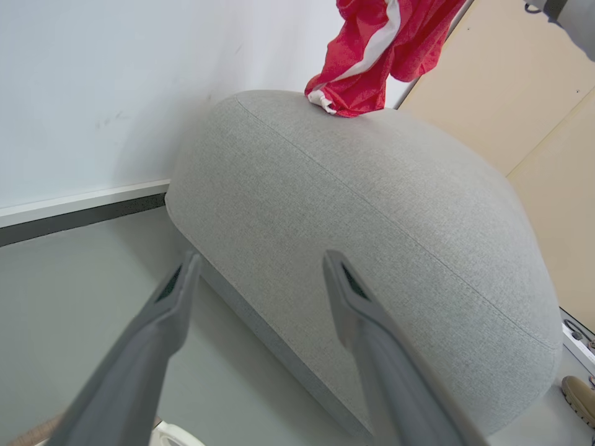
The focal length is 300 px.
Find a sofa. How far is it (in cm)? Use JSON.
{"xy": [353, 217], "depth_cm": 34.6}
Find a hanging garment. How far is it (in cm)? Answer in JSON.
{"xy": [377, 62], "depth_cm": 38.6}
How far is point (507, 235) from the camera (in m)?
0.38
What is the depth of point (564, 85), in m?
1.11
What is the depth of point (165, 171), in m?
0.63
